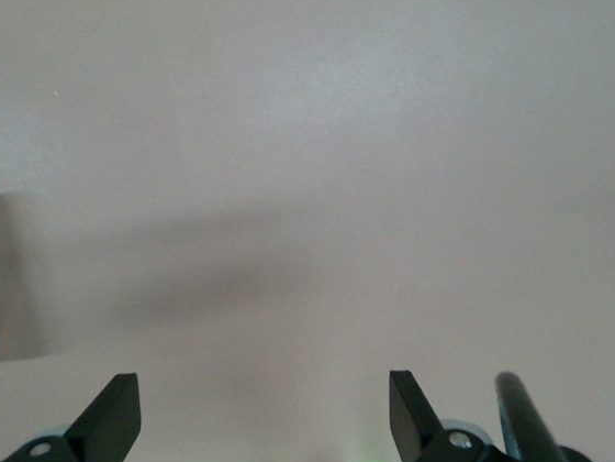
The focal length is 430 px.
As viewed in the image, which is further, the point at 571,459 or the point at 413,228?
the point at 413,228

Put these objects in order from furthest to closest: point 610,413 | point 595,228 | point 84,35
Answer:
point 610,413
point 595,228
point 84,35

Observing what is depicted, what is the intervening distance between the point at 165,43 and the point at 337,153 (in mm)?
274

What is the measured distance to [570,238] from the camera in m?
0.639

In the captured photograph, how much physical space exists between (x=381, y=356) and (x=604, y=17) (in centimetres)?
56.6

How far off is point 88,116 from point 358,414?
0.601 metres

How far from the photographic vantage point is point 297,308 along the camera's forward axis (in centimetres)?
64.1

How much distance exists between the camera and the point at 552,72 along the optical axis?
587 mm

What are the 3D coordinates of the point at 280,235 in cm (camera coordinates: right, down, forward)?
(-3.9, 0.7, 61.6)

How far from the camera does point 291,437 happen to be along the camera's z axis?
2.255ft

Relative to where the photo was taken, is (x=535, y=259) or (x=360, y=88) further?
(x=535, y=259)

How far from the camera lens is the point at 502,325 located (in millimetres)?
663

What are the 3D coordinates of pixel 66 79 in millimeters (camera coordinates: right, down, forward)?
(-325, -204, 555)

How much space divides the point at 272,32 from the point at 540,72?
0.370 m

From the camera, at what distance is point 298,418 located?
681mm

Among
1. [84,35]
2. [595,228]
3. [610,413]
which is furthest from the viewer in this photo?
[610,413]

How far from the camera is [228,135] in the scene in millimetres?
582

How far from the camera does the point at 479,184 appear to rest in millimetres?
614

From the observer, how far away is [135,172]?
1.921 feet

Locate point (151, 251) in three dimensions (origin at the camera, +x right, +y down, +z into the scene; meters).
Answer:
(-0.228, 0.029, 0.611)

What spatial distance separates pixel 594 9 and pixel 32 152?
2.589 feet

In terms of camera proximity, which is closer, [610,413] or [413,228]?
[413,228]

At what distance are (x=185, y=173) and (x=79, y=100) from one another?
171 millimetres
